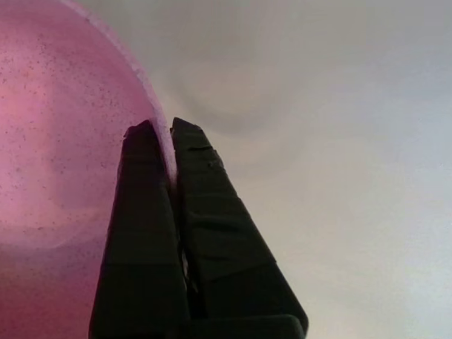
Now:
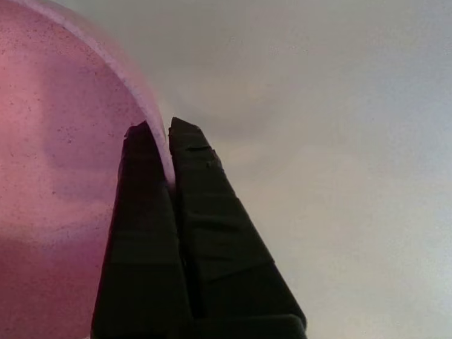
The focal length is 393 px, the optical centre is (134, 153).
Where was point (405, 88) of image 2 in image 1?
[356, 101]
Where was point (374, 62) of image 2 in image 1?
[327, 77]
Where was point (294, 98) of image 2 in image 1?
[257, 110]
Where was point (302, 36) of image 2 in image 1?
[259, 51]
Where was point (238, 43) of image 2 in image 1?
[202, 59]
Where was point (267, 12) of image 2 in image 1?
[226, 29]
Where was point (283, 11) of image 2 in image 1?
[240, 28]
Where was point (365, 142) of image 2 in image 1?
[324, 152]
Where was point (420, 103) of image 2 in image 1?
[372, 115]
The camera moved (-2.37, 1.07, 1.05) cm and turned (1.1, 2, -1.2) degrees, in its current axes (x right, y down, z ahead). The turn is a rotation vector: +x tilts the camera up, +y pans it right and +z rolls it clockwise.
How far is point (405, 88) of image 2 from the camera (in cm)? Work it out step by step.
Same point in image 1: (356, 101)
Lens distortion: small
Corrected for the turn = (356, 101) rotated by (-1.1, -2, 1.2) degrees = (339, 114)
Disparity in x = 339 - 405 = -66 px
Pixels from centre = 339 - 134 = 205 px
Depth = (focal length * move right - pixels from centre * move ahead) / disparity = (393 * (-2.37) - 205 * 1.05) / (-66) = (-931.41 - 215.25) / (-66) = -1146.66 / (-66) = 17.4 cm
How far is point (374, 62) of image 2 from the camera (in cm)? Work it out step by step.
Same point in image 1: (327, 77)
Lens distortion: small
Corrected for the turn = (327, 77) rotated by (-1.1, -2, 1.2) degrees = (311, 90)
Disparity in x = 311 - 374 = -63 px
Pixels from centre = 311 - 134 = 177 px
Depth = (focal length * move right - pixels from centre * move ahead) / disparity = (393 * (-2.37) - 177 * 1.05) / (-63) = (-931.41 - 185.85) / (-63) = -1117.26 / (-63) = 17.7 cm
